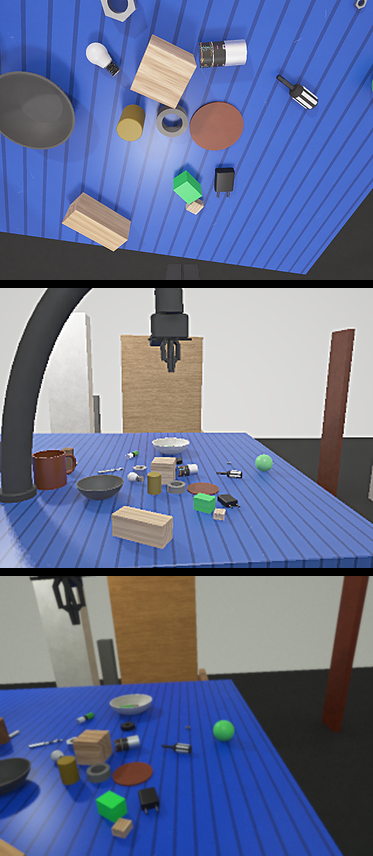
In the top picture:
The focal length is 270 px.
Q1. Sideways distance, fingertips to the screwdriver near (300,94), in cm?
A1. 16.9 cm to the right.

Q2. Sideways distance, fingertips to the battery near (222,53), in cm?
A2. 4.9 cm to the right.

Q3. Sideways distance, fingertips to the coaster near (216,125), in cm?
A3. 5.0 cm to the right.

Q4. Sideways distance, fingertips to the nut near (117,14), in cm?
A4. 8.4 cm to the left.

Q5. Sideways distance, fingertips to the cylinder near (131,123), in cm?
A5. 7.4 cm to the left.

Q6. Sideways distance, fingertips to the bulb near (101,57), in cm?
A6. 10.9 cm to the left.

